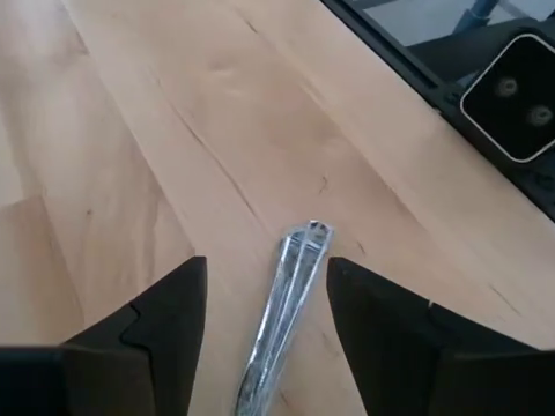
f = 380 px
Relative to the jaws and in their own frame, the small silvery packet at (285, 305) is 1 cm to the right, 2 cm down and 2 cm forward.
